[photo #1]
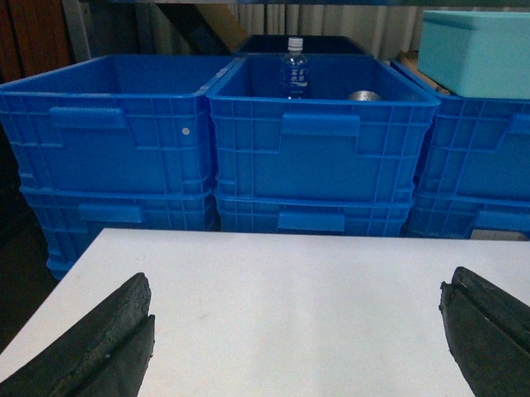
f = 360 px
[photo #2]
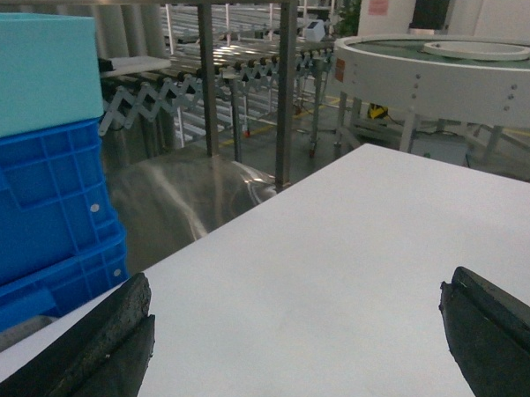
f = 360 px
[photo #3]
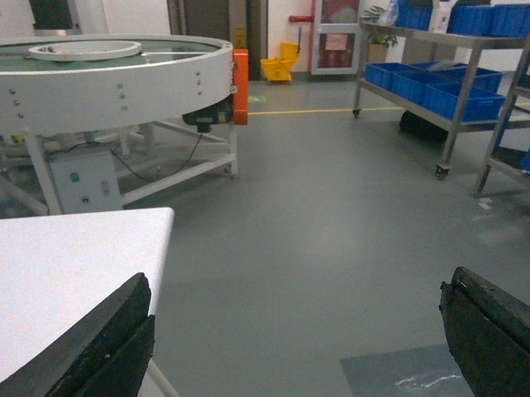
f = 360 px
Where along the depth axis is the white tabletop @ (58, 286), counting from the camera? Roughly 47.0 cm from the viewpoint.
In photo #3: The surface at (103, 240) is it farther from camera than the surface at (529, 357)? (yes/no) yes
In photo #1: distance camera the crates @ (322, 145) Looks like 50.6 cm.
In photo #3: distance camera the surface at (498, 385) 7.7 cm from the camera.
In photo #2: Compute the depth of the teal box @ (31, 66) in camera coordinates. 34.3 cm from the camera.
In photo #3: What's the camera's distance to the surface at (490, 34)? The camera is 240.8 cm from the surface at (490, 34).
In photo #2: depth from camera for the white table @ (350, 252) About 53.6 cm.
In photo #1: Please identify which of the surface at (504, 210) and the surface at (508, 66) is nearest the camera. The closer one is the surface at (508, 66).
